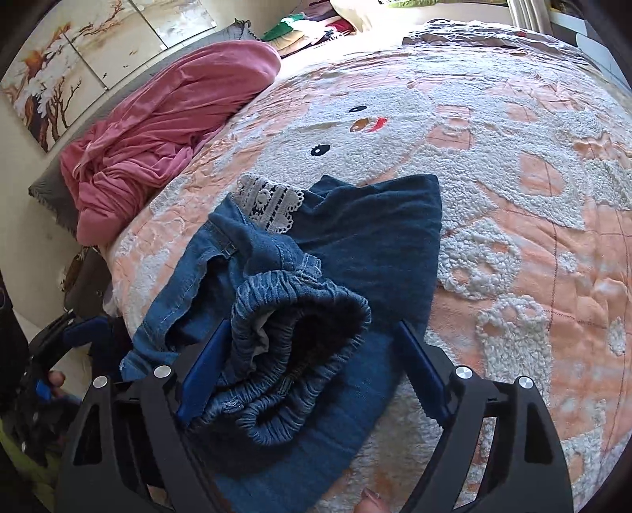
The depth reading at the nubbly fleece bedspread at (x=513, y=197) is 130 mm.
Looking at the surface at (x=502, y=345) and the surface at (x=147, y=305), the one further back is the surface at (x=147, y=305).
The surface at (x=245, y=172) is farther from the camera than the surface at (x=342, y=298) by 242 mm.
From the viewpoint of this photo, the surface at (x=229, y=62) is 600 mm away.
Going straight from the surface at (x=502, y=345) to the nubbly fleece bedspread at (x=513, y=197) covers 112 mm.
